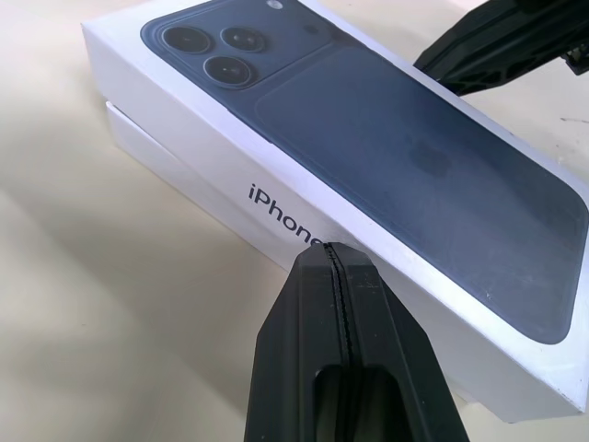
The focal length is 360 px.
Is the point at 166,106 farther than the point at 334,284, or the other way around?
the point at 166,106

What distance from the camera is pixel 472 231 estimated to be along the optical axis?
0.099 m

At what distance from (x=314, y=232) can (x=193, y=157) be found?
0.149 feet

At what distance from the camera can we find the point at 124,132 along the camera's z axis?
0.127m

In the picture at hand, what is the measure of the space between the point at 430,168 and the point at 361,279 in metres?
0.049

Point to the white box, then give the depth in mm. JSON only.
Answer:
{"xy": [175, 170], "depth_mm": 124}

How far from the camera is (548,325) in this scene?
9.1 cm

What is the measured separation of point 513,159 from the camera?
12.2cm

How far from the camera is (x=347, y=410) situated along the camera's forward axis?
0.060 m

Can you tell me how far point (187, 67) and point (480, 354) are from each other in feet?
0.373

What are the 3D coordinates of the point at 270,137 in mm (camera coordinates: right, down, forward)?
(-7, -23, 99)

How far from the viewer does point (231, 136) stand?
0.096 metres

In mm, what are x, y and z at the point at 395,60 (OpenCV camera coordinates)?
(38, -62, 138)

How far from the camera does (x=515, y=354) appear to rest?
85 mm

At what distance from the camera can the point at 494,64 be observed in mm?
144

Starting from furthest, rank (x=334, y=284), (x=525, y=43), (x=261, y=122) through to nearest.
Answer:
(x=525, y=43)
(x=261, y=122)
(x=334, y=284)

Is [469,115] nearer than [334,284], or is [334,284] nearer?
[334,284]
